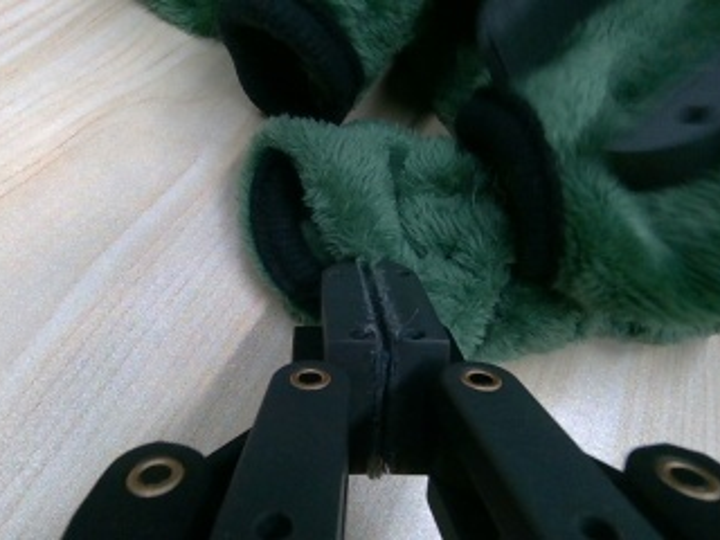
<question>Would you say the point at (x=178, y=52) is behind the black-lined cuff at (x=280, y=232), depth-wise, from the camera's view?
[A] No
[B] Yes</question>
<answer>[B] Yes</answer>
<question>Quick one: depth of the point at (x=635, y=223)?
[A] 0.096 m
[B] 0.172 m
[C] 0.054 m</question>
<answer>[A] 0.096 m</answer>
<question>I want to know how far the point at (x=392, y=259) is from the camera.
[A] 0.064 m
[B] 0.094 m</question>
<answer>[B] 0.094 m</answer>
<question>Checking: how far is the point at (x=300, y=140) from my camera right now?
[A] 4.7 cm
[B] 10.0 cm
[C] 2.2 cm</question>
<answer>[B] 10.0 cm</answer>
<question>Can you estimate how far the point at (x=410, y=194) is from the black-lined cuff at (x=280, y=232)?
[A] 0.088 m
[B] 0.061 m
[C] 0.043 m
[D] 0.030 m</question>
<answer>[D] 0.030 m</answer>
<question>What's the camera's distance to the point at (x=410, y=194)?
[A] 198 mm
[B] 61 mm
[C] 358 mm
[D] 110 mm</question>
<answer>[D] 110 mm</answer>
